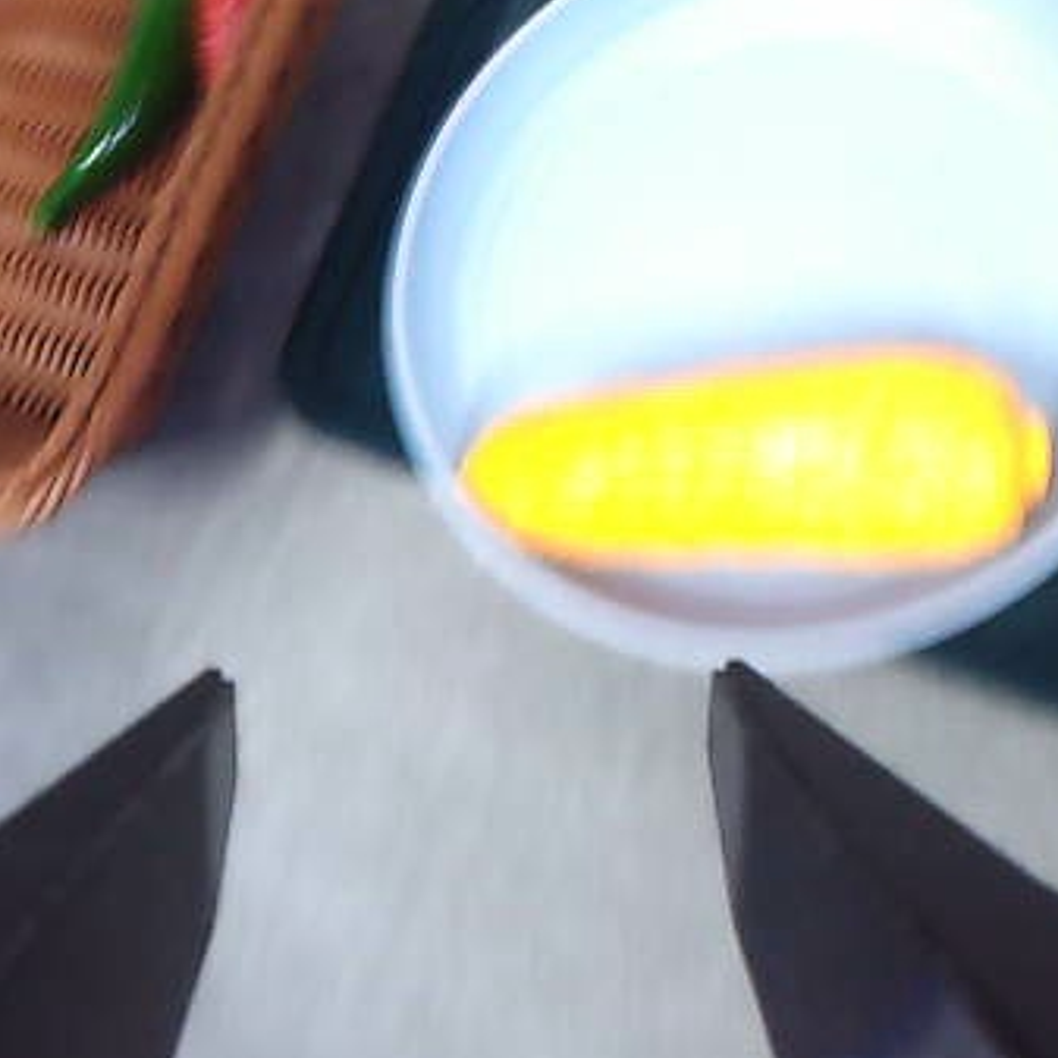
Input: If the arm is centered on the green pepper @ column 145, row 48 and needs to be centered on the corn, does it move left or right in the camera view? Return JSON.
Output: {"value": "right"}
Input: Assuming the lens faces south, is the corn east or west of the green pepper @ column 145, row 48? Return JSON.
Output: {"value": "west"}
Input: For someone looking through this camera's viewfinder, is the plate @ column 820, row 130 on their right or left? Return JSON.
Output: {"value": "right"}
